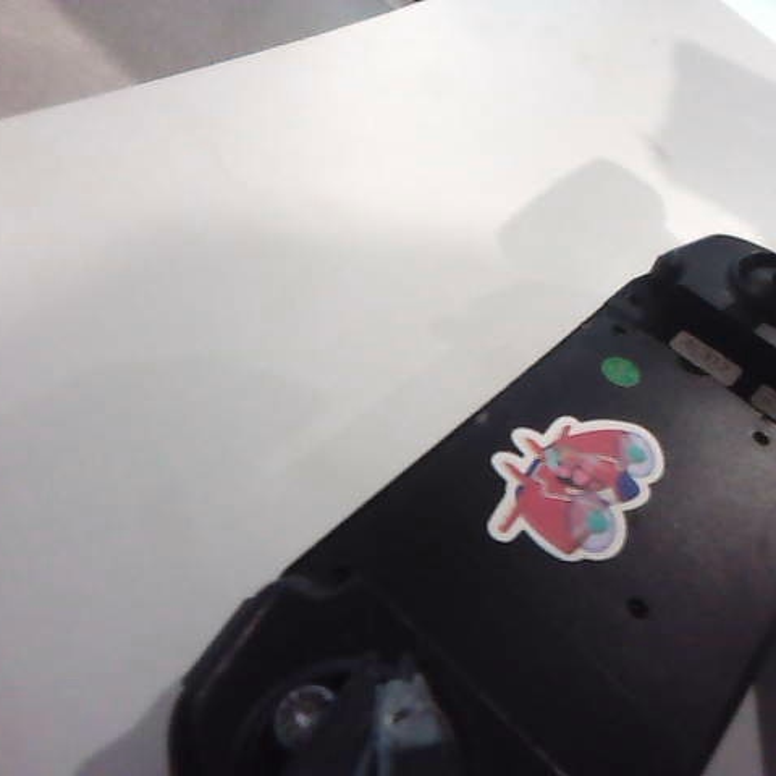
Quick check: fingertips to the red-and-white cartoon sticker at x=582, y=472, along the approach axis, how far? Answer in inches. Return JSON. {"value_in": 3.0}
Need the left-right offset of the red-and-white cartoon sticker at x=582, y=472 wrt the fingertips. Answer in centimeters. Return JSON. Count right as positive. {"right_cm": 3.8}
